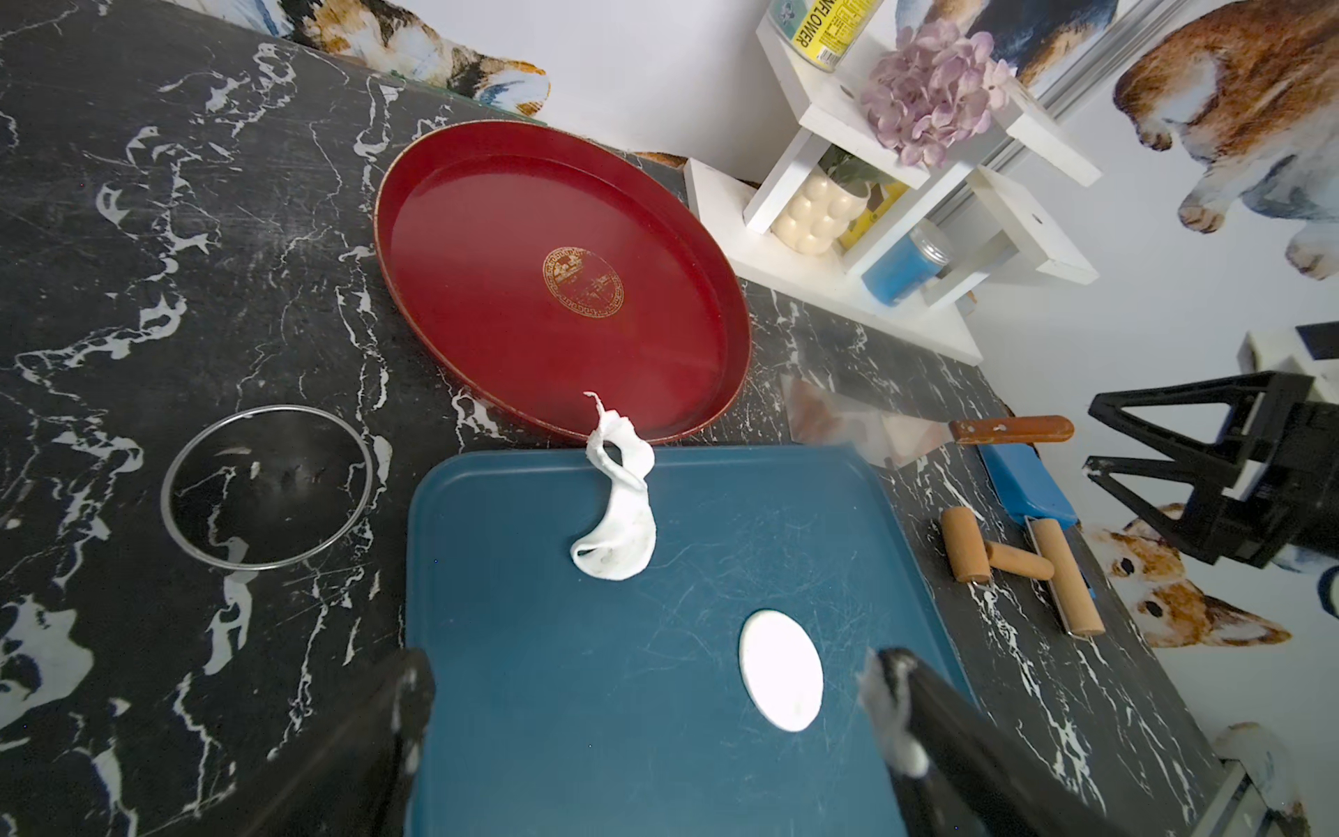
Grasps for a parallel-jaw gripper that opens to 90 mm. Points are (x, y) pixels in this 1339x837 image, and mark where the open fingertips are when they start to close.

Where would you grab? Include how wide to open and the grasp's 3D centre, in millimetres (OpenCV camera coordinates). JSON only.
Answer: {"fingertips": [[940, 501], [974, 591]], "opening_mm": 80, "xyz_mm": [279, 118, 433]}

